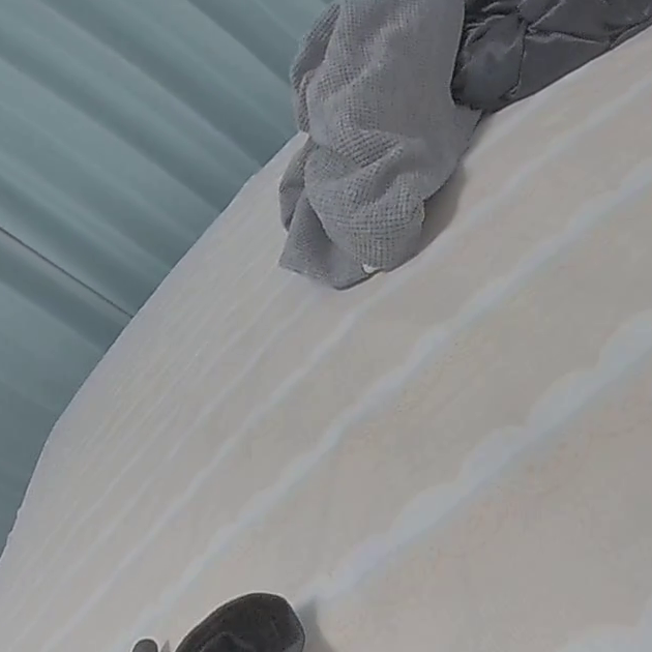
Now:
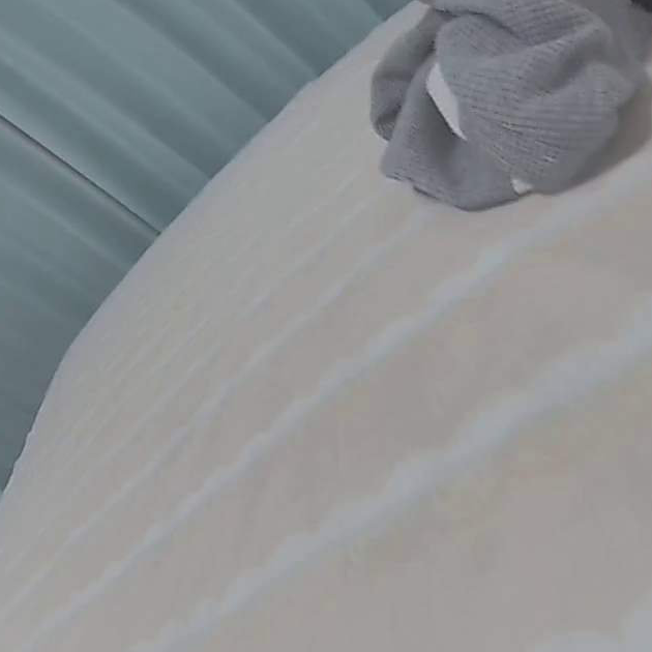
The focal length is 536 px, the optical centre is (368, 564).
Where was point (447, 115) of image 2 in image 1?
[321, 219]
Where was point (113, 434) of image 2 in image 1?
[96, 491]
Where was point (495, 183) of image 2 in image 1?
[352, 268]
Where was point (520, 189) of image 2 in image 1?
[368, 271]
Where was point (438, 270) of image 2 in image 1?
[316, 336]
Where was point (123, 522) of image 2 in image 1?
[107, 553]
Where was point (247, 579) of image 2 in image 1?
[193, 563]
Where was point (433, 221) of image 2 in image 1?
[318, 300]
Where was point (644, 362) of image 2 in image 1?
[415, 375]
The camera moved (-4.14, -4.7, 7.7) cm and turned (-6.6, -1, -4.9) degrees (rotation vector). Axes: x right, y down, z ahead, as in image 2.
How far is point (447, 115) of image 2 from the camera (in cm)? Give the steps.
Same point in image 1: (321, 219)
Lens distortion: too large to triangulate
Estimated depth ≈ 20.5 cm
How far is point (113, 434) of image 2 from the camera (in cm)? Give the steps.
Same point in image 1: (96, 491)
Lens distortion: too large to triangulate
Estimated depth ≈ 46.3 cm
